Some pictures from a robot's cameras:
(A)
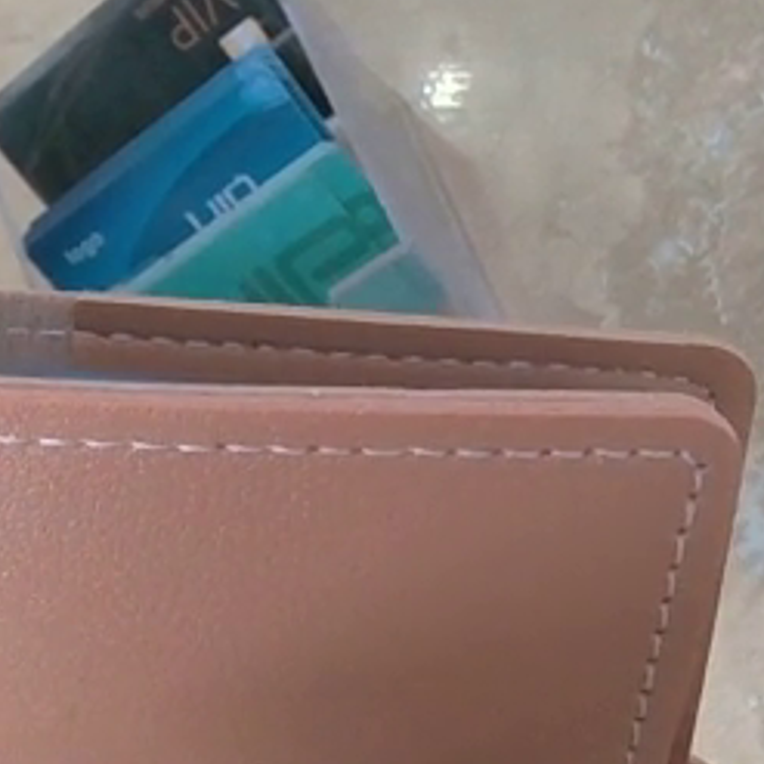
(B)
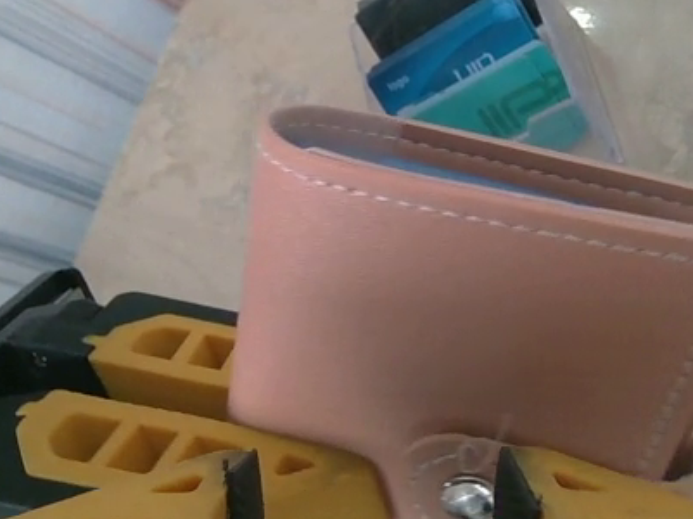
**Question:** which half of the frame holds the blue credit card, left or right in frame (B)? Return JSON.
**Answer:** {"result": "right"}

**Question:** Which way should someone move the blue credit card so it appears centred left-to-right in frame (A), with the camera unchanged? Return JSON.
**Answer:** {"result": "right"}

